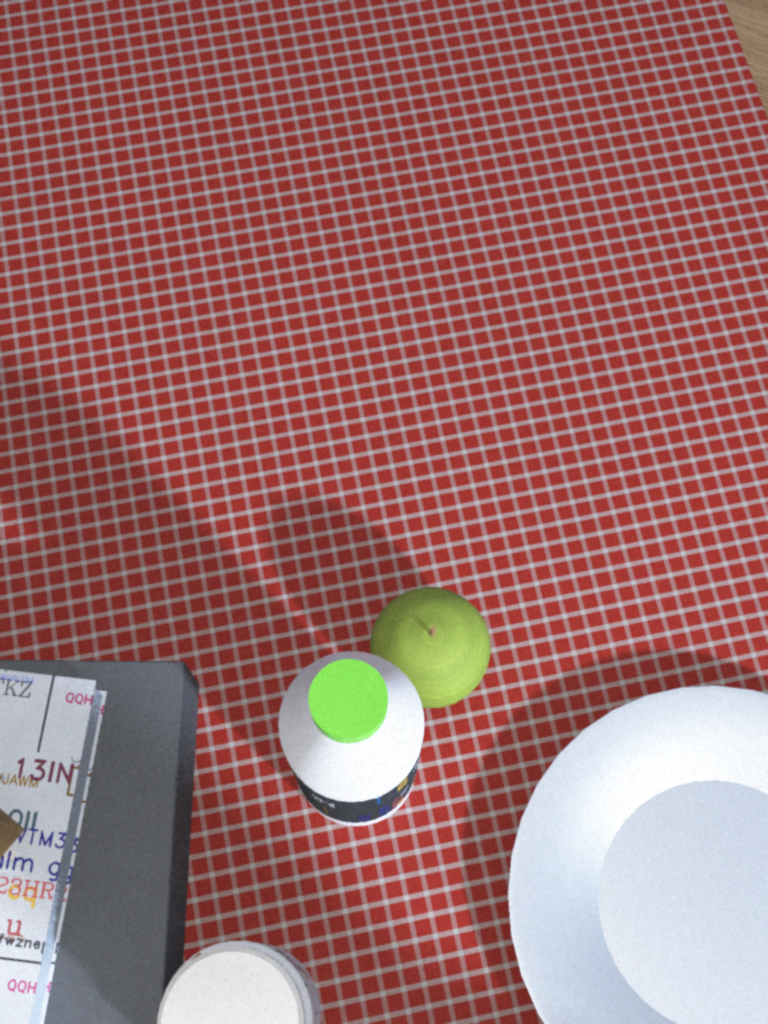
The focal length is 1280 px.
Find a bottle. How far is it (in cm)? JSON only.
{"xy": [352, 736], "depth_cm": 47.6}
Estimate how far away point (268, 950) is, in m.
0.54
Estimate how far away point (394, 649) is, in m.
0.61
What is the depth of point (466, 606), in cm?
62.2
